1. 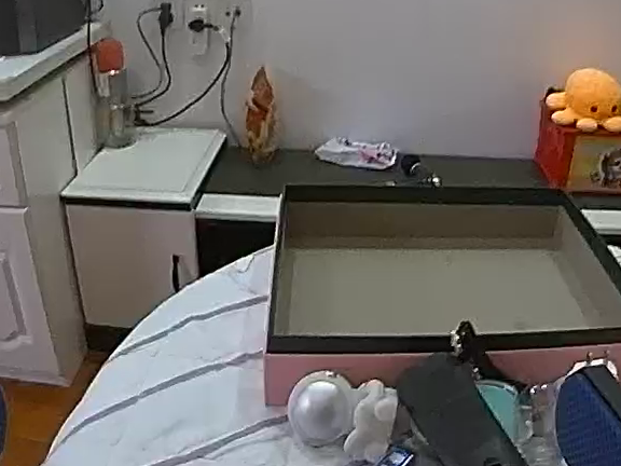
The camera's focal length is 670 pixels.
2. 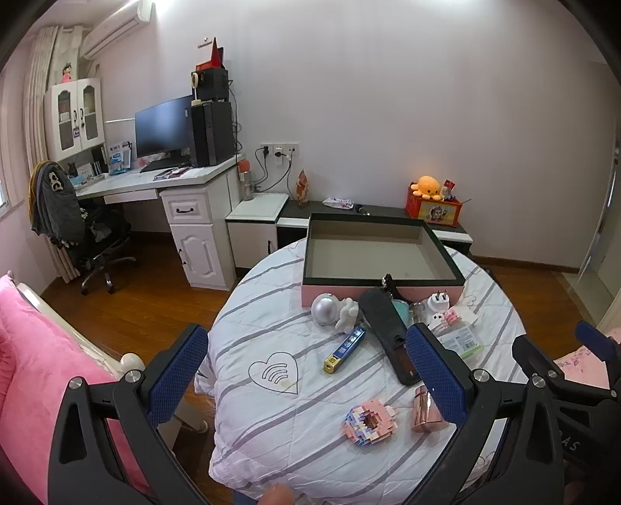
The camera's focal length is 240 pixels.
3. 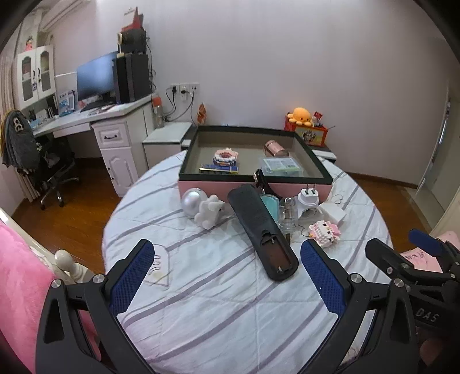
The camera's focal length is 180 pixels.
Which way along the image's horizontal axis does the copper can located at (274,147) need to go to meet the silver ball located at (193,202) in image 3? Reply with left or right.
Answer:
left
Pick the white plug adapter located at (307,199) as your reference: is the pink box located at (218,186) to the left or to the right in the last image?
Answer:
left
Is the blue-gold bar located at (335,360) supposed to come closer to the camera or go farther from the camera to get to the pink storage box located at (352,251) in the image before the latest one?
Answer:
farther
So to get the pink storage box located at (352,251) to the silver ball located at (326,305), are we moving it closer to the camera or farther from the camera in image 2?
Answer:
closer
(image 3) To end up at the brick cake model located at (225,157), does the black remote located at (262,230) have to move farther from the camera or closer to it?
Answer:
farther
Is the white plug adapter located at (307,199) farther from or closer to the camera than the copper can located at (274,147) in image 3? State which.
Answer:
closer
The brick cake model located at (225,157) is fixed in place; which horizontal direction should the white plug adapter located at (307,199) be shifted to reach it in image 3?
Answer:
left
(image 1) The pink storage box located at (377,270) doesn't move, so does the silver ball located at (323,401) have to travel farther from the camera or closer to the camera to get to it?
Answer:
farther
